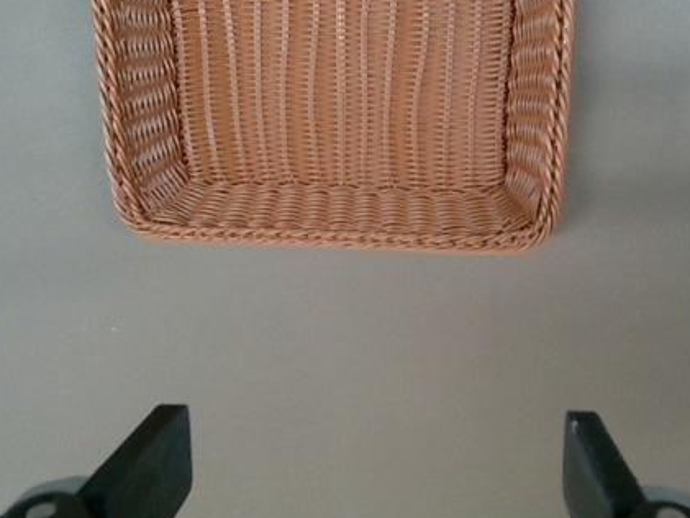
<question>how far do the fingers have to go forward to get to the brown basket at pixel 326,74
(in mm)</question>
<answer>370</answer>
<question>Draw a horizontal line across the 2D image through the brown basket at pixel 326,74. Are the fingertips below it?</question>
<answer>yes</answer>
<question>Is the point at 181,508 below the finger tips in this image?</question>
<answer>yes</answer>
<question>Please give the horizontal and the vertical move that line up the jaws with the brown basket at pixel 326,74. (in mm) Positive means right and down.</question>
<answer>-65, -138</answer>
